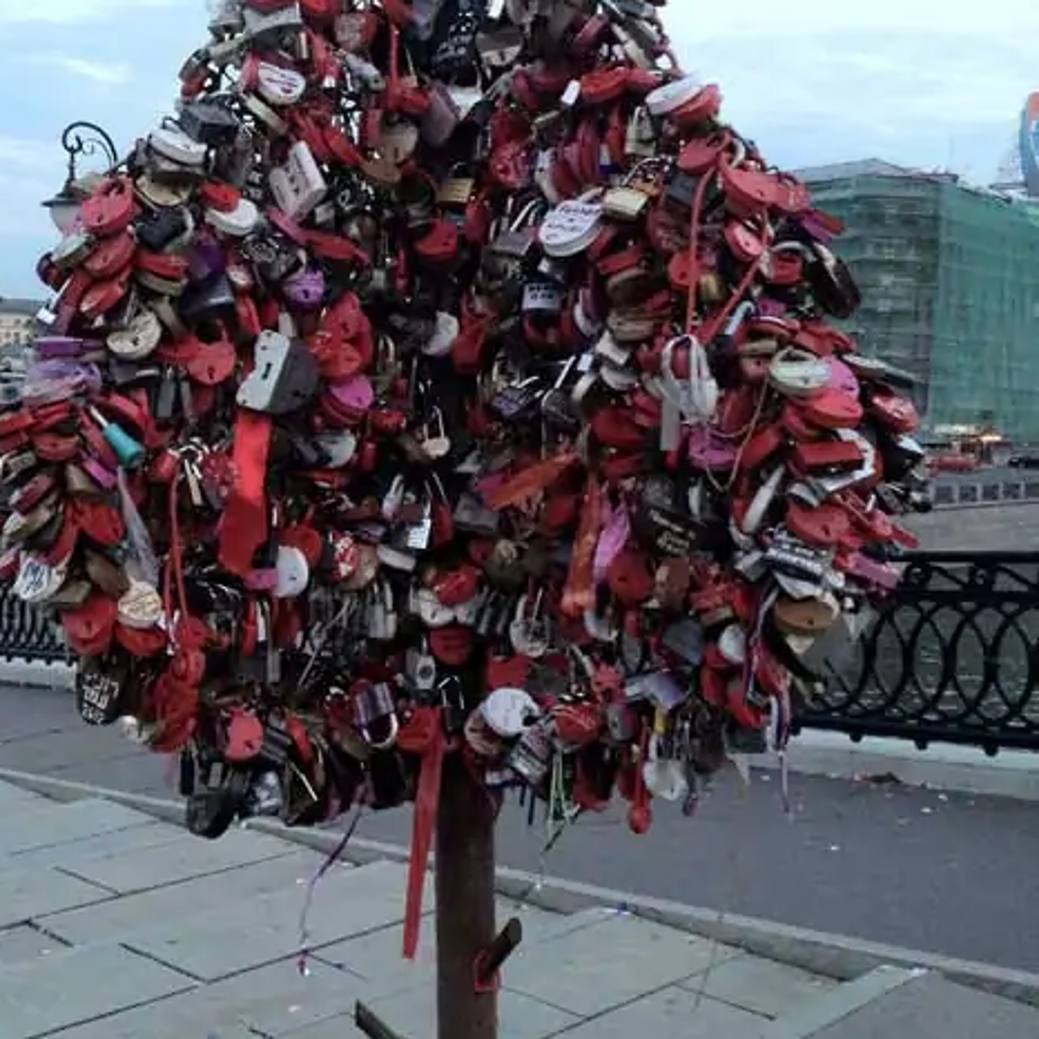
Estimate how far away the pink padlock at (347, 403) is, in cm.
256.2
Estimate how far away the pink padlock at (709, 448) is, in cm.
218.9
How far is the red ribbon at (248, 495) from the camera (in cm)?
241.8
